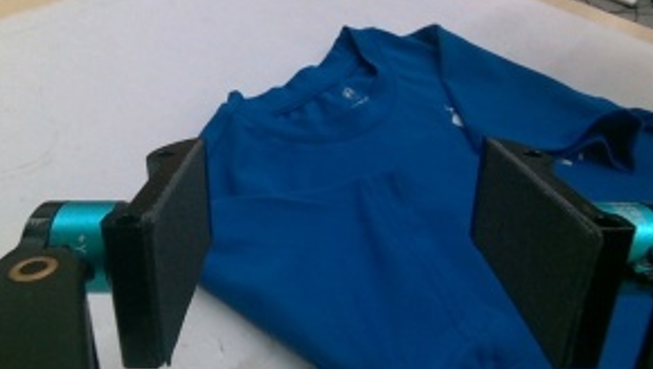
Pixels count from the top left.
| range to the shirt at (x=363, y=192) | 25.3 cm |
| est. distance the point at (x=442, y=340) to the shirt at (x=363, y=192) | 8.3 cm |
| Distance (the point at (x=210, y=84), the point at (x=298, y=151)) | 8.4 cm |
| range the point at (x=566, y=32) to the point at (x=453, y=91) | 19.1 cm |
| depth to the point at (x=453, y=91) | 34.2 cm |
